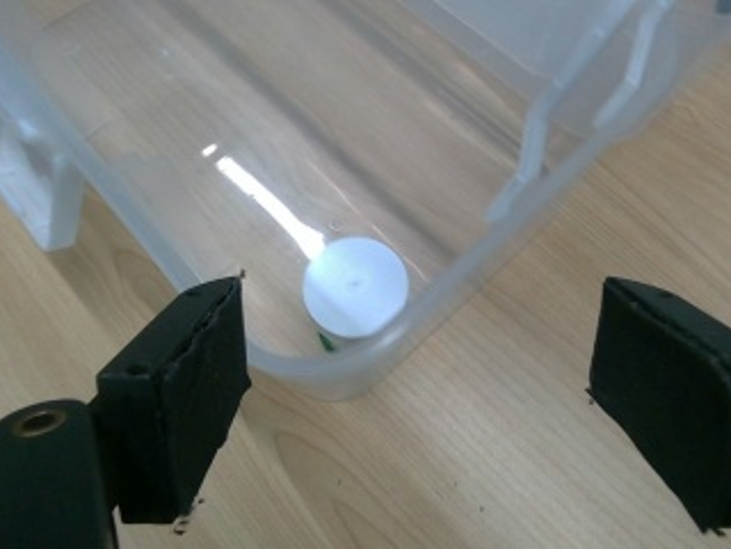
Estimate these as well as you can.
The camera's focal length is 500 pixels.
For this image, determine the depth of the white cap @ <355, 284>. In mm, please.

188

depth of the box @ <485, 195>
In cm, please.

26.2

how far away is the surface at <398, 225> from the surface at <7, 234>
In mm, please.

204

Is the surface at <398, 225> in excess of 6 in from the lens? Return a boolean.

true

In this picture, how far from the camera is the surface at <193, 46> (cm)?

30.4

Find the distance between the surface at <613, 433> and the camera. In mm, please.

217

